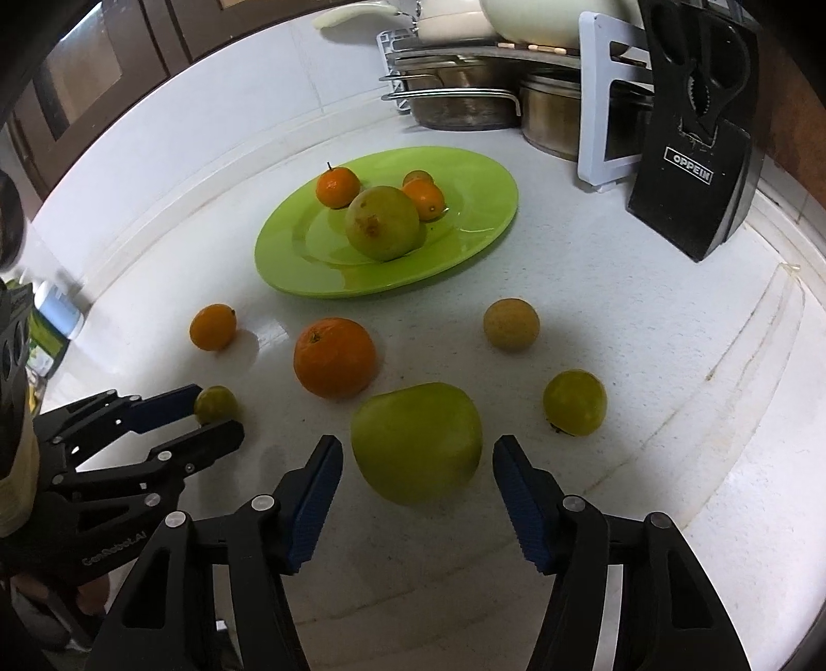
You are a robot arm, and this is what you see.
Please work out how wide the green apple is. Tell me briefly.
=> It measures about 1.8 inches.
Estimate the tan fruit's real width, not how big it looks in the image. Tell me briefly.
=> I'd put it at 1.1 inches.
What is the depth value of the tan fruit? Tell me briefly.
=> Close to 5.7 inches.
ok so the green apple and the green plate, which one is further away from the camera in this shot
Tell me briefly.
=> The green plate is further.
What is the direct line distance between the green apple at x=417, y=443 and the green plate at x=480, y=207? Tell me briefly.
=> They're about 7.3 inches apart.
